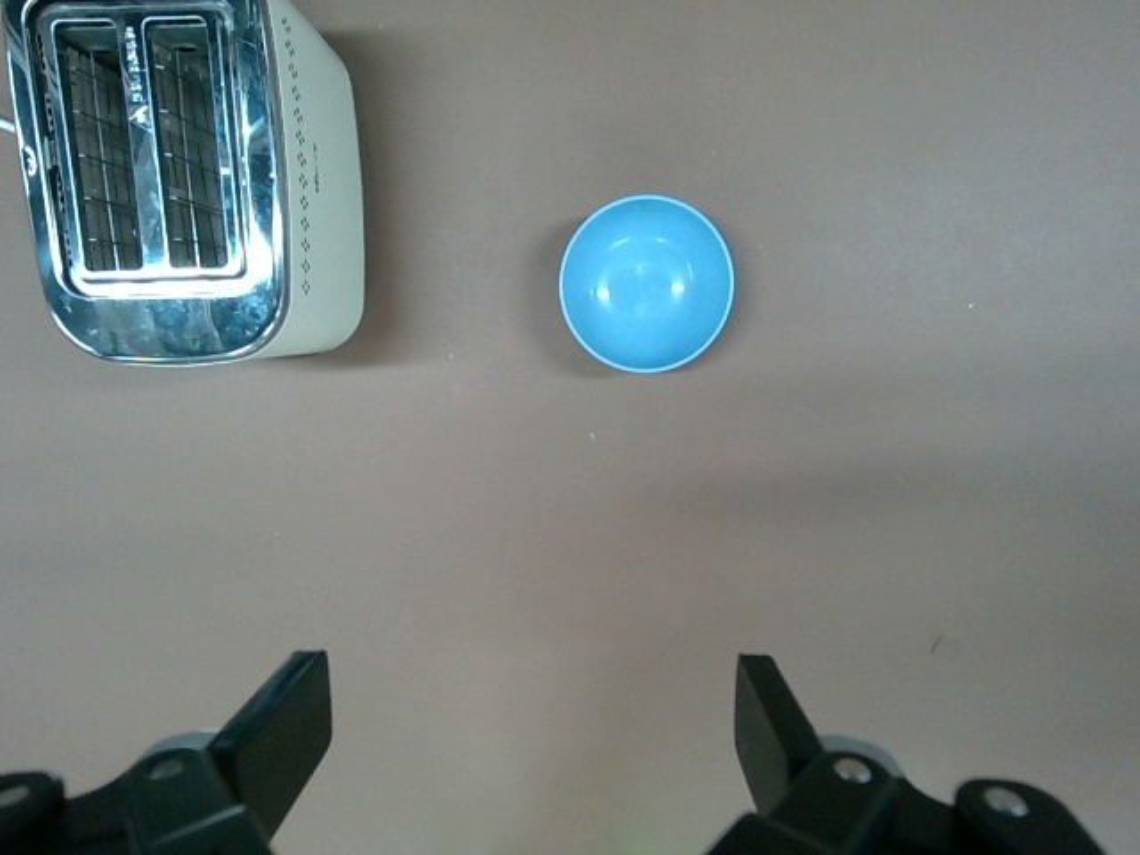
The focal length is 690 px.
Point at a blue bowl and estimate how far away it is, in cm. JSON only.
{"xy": [645, 285], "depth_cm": 56.3}
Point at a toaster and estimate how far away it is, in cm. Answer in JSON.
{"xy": [170, 168], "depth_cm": 43.1}
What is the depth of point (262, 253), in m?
0.42
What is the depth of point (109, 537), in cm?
61.5
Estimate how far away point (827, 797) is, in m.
0.10
